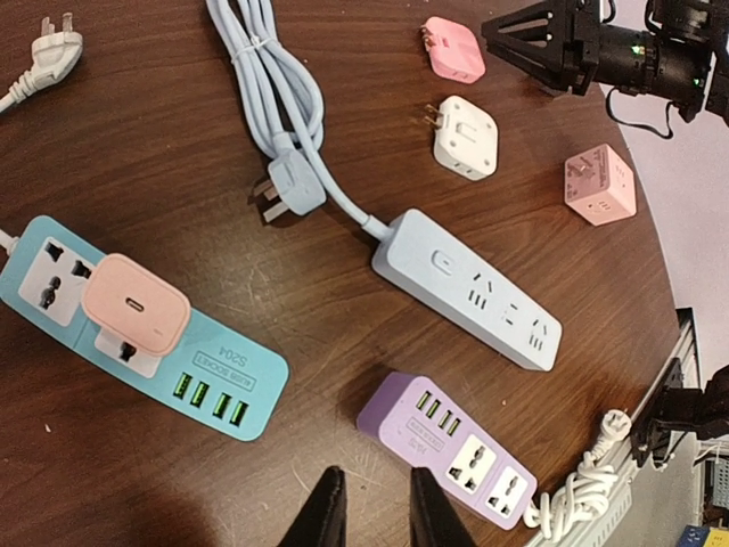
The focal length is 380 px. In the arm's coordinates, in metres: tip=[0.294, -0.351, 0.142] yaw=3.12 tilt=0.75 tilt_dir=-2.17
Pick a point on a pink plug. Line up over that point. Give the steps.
Pink plug: pixel (598, 179)
Going straight down, the gripper lands at: (273, 412)
Offset right in the image ≈ 0.292 m
Offset up in the image ≈ 0.203 m
Image right, in the arm's axes = (cos(yaw), sin(yaw)) = (cos(3.12), sin(3.12)) = (-1.000, 0.022)
Image up, in the arm's axes = (-sin(yaw), cos(yaw)) = (-0.022, -1.000)
Move = offset right × image right + offset up × image up = 0.292 × (-1.000, 0.022) + 0.203 × (-0.022, -1.000) = (-0.296, -0.197) m
Goal = tip + move = (0.294, -0.351) + (-0.296, -0.197) = (-0.002, -0.548) m
Distance to move = √((-0.296)² + (-0.197)²) = 0.356 m
Lined up before the move (within 0.02 m)? 0.356 ≥ 0.02, so no
